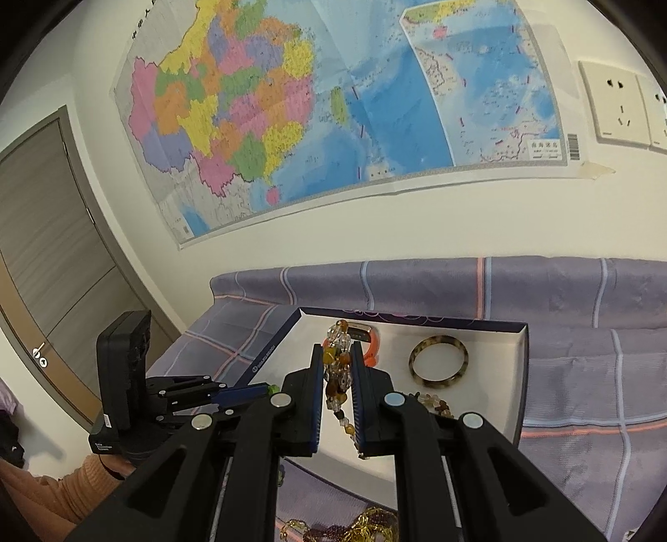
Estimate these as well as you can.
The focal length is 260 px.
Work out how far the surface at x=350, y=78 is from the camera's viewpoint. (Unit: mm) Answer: 215mm from the camera.
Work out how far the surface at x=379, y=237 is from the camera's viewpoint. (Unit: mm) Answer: 345mm from the camera.
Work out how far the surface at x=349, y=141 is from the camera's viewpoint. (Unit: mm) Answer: 274mm from the camera.
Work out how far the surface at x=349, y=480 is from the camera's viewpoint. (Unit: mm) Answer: 176mm from the camera.
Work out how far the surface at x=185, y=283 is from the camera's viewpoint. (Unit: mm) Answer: 885mm from the camera.
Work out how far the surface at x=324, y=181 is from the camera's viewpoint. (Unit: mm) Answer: 328mm from the camera.
